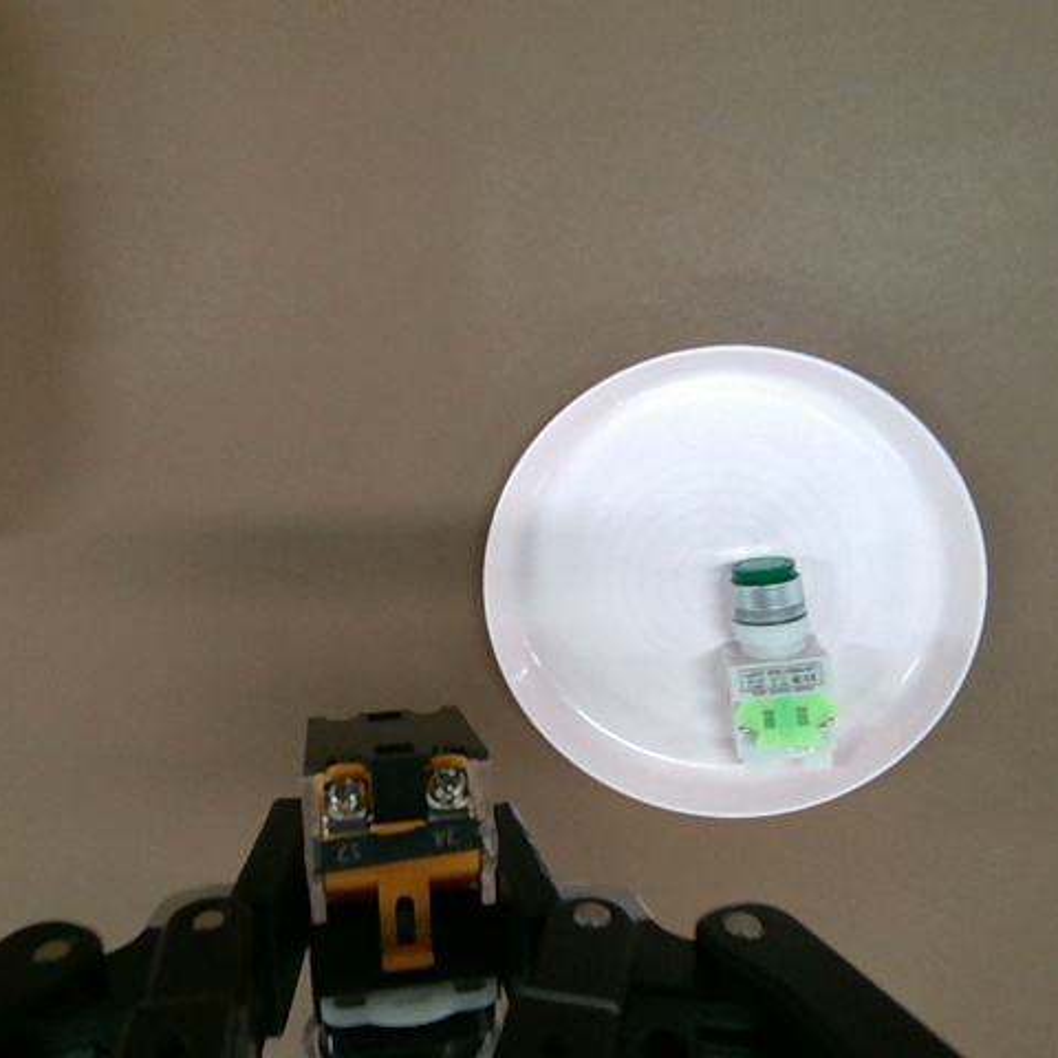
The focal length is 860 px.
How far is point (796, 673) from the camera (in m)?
0.31
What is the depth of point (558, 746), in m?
0.35
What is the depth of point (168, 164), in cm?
36.1
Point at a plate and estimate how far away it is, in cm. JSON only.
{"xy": [710, 457], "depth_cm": 32.7}
